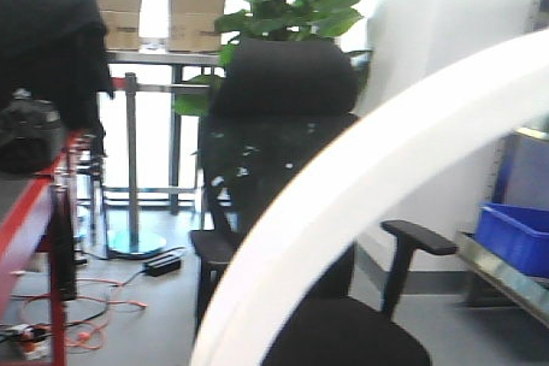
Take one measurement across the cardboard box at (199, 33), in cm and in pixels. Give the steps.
Actual size ≈ 19.9 cm
Endpoints: (170, 33), (217, 33)
Size in the image = 217 − 170 = 47 px
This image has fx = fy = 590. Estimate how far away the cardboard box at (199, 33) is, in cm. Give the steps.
Distance from the camera = focal length × actual size / size in the image = 590 × 19.9 / 47 = 249.8 cm
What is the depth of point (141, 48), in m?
2.62
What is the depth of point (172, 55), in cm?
252.5
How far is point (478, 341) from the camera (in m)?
2.19
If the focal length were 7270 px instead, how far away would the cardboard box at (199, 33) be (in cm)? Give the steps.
Distance from the camera = focal length × actual size / size in the image = 7270 × 19.9 / 47 = 3078.1 cm
